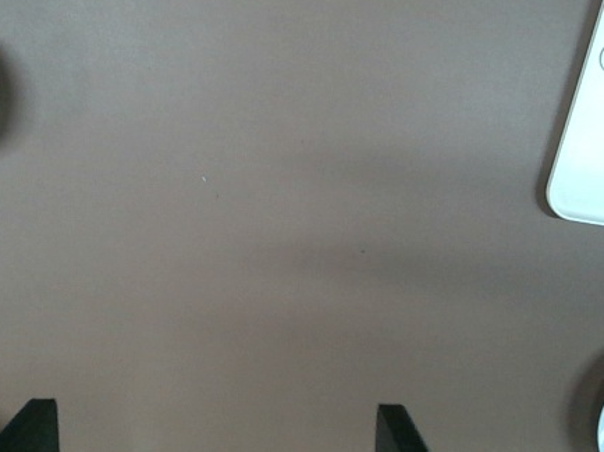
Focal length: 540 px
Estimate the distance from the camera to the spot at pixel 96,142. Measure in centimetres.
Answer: 54.3 cm
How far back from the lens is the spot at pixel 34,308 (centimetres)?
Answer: 57.5 cm
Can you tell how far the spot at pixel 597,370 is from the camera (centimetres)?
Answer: 67.3 cm
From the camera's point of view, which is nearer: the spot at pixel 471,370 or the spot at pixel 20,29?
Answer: The spot at pixel 20,29
